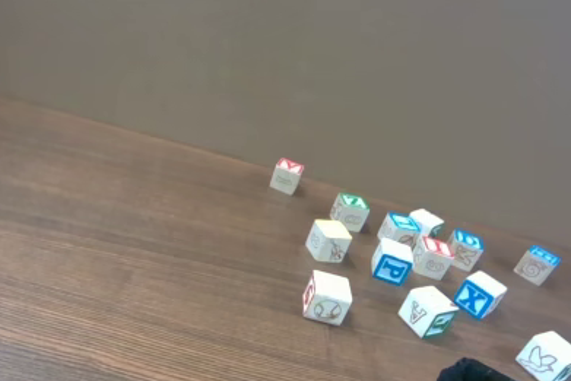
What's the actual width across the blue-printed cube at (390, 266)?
3.5 centimeters
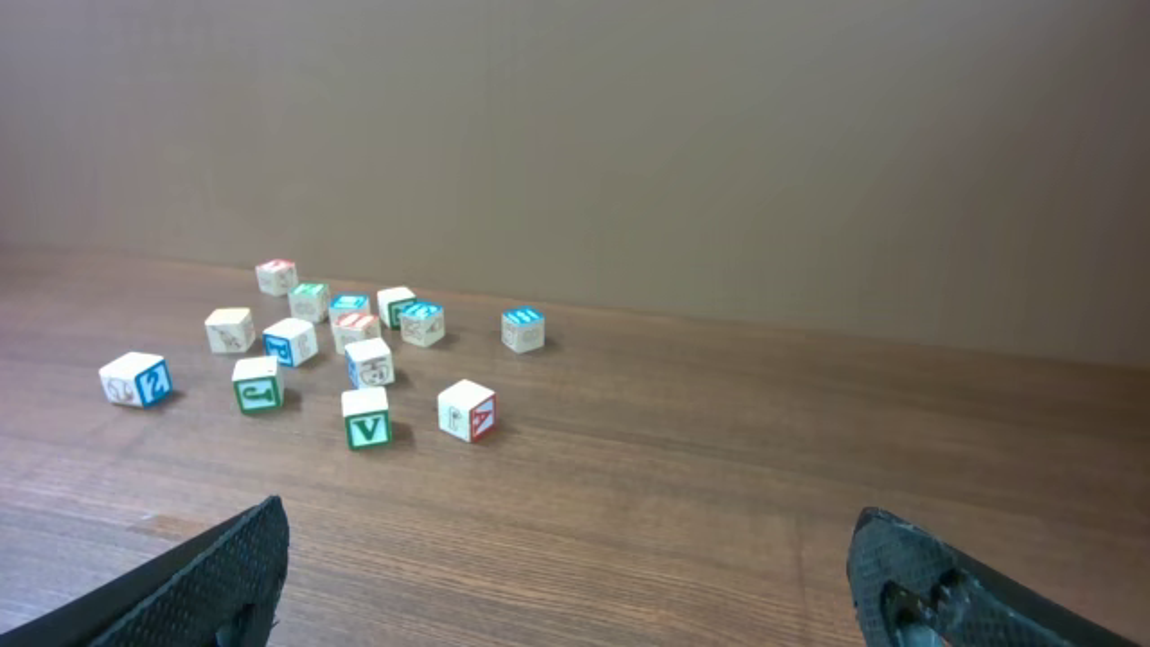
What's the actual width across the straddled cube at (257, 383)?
3.4 centimeters
